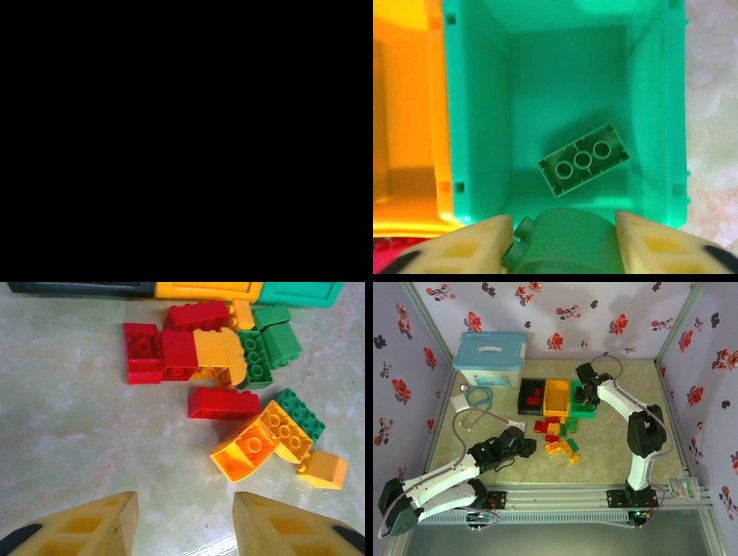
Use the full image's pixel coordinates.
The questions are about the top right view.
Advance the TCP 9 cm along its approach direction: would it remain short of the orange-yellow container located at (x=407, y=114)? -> yes
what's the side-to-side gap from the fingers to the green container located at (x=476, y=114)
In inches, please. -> left by 1.9
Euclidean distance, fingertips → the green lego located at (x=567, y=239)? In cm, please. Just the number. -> 1.6
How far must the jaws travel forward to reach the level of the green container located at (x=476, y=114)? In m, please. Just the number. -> 0.052
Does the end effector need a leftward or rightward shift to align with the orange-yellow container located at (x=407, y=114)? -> left
